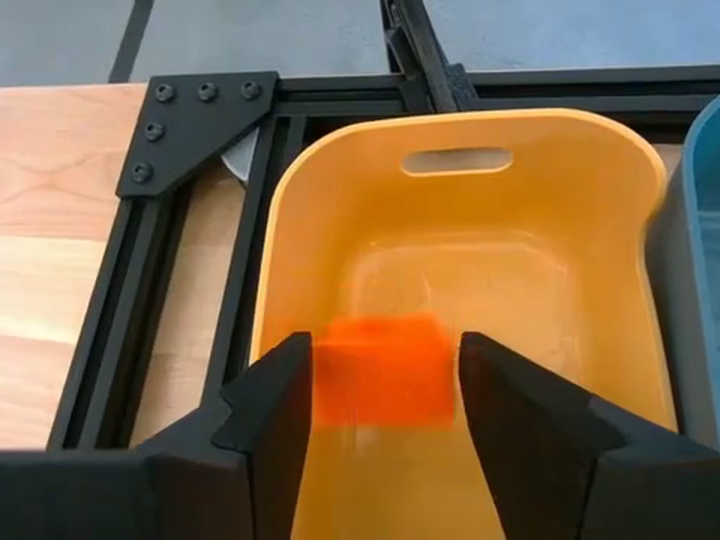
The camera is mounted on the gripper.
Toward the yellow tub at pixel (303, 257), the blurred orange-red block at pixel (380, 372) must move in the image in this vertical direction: up.
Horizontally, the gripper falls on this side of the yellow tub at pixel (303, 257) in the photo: right
